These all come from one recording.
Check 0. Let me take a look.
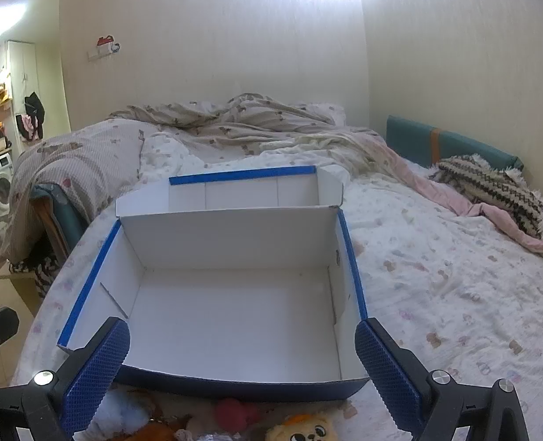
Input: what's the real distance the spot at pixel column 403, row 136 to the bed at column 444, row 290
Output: 118.4 centimetres.
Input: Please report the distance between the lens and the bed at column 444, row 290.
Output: 43.0 centimetres.
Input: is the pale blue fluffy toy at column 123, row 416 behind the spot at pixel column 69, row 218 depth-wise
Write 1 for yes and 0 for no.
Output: 0
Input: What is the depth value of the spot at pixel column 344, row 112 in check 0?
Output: 168.7 centimetres.
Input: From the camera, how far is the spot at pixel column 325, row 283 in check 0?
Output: 41.6 centimetres.
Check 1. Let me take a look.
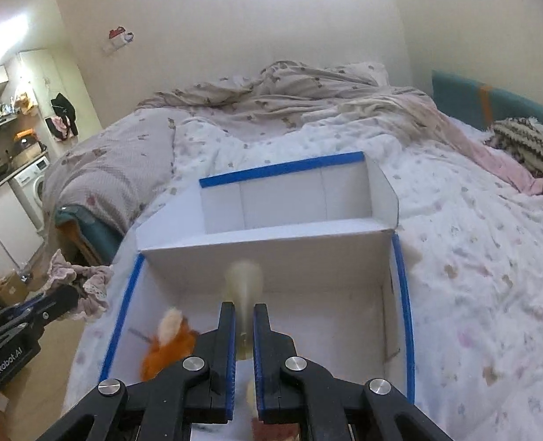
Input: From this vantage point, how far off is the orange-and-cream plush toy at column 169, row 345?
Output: 27.7 centimetres.
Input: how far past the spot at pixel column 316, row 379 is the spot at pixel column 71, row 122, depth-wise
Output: 245.0 centimetres.
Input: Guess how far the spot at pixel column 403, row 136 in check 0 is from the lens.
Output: 135.6 centimetres.
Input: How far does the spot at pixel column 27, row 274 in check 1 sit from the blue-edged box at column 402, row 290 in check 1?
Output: 270.9 centimetres.
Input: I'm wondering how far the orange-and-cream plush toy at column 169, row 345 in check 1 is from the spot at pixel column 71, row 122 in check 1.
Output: 352.0 centimetres.
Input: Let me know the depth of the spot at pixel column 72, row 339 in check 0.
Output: 23.4 centimetres.
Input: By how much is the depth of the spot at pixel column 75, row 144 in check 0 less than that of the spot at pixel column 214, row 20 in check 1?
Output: 58.0 centimetres.
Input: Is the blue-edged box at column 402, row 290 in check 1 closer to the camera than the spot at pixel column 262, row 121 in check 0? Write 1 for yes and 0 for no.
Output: 1
